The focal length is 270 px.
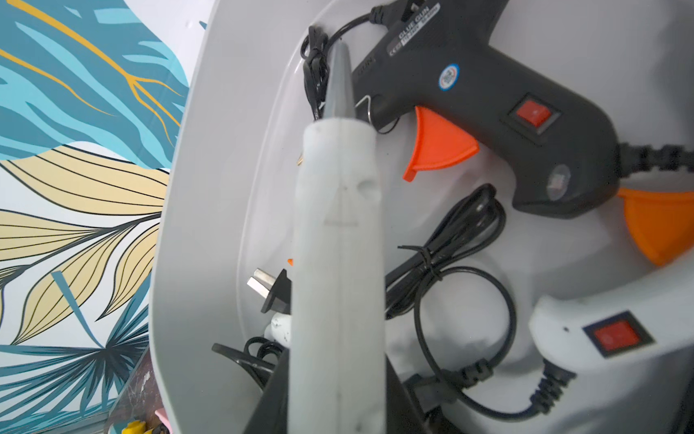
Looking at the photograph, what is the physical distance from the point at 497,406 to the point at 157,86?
344 millimetres

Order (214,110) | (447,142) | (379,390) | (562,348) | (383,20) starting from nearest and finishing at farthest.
(379,390), (562,348), (447,142), (383,20), (214,110)

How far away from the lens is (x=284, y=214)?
0.872 ft

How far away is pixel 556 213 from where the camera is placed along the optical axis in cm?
11.1

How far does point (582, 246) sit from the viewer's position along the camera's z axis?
0.130 m

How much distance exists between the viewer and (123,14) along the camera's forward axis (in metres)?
0.205

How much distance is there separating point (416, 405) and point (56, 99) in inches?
13.62

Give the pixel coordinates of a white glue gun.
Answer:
(337, 262)

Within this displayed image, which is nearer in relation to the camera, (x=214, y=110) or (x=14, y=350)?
(x=214, y=110)

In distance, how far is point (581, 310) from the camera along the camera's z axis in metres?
0.112

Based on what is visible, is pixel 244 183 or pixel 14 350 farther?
pixel 14 350

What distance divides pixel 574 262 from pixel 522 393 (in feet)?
0.205

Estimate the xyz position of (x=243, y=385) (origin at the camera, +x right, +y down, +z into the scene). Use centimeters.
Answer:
(-8.0, 11.9, 21.0)

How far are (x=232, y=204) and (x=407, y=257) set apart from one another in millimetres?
183

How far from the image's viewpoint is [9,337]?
35.8 centimetres

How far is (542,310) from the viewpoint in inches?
4.68

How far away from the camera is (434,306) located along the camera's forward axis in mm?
169

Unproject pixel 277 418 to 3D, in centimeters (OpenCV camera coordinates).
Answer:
(-1.6, 4.3, 6.5)
